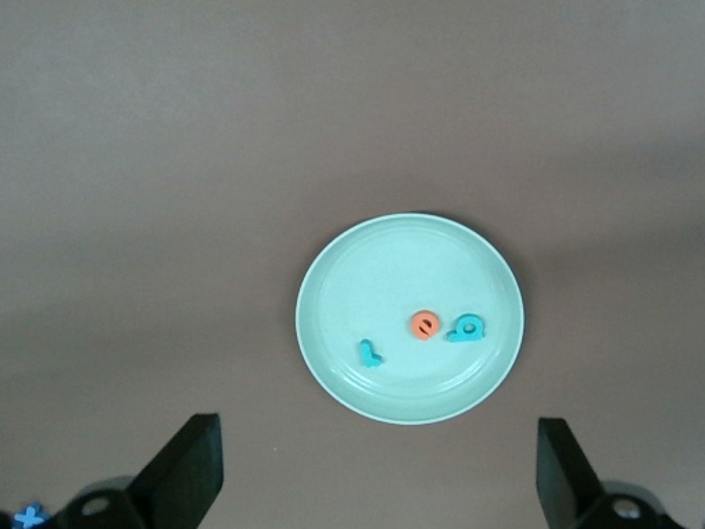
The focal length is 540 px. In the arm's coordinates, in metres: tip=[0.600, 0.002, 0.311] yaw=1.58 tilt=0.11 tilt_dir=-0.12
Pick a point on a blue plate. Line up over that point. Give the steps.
Blue plate: at (393, 267)
Where the gripper would land: (407, 225)
Gap right in the image ≈ -0.013 m
Gap up in the image ≈ -0.040 m
Image right, in the arm's axes = (cos(yaw), sin(yaw)) = (cos(1.58), sin(1.58)) = (-0.009, 1.000)
Image up, in the arm's axes = (-sin(yaw), cos(yaw)) = (-1.000, -0.009)
Move = gap right × image right + gap up × image up = -0.013 × (-0.009, 1.000) + (-0.040) × (-1.000, -0.009) = (0.040, -0.013) m
New position = tip + move = (0.600, 0.002) + (0.040, -0.013) = (0.640, -0.011) m
Length of the move = √(0.040² + (-0.013)²) = 0.042 m
Lined up already (within 0.02 m)? 0.042 ≥ 0.02, so no
